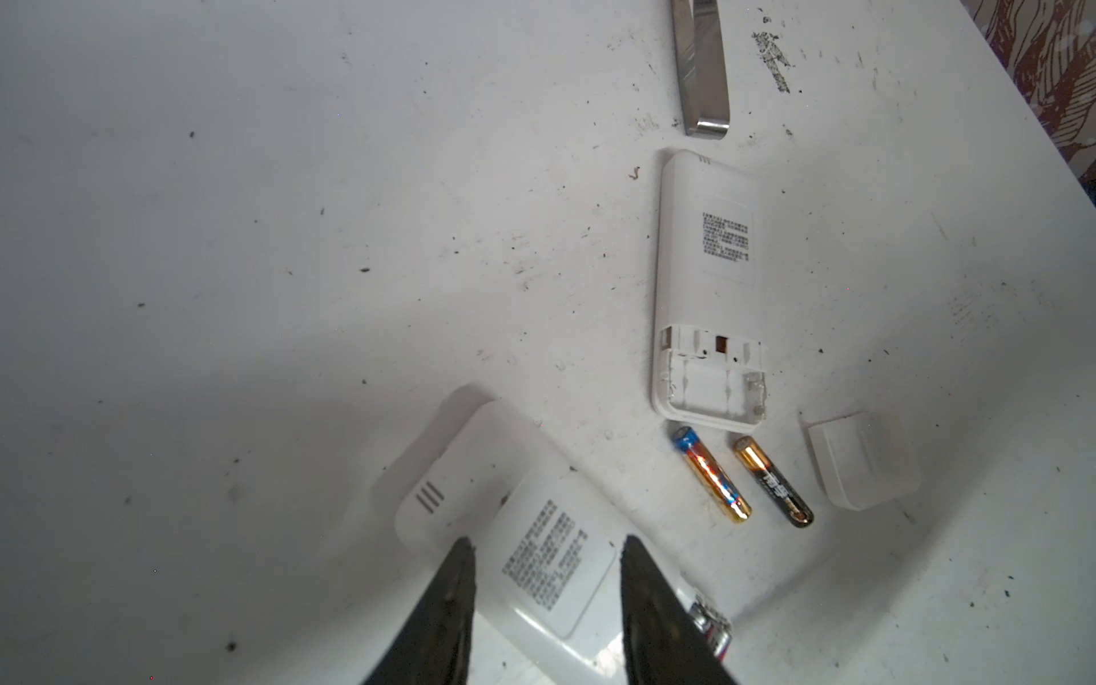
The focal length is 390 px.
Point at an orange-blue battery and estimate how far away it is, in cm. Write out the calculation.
Location: (698, 458)
Opposite edges: (678, 430), (745, 520)
Size in the image = √((745 - 678)² + (520 - 430)²) = 112 px
True size ≈ 4.5 cm
Distance from the camera = focal length × true size / size in the image = 390 × 4.5 / 112 = 15.7 cm
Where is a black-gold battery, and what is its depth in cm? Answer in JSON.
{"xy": [748, 450], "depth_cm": 17.1}
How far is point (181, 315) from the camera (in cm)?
13.0
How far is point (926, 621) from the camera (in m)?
0.185
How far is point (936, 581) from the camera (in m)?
0.192
